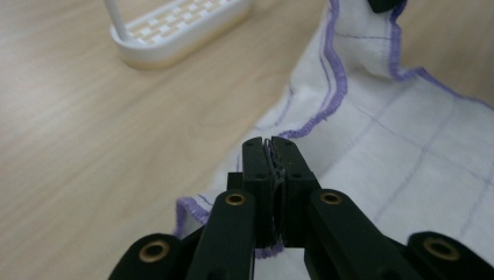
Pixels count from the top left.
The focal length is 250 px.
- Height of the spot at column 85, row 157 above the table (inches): 0.0
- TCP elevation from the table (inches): 2.7
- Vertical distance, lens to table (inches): 6.5
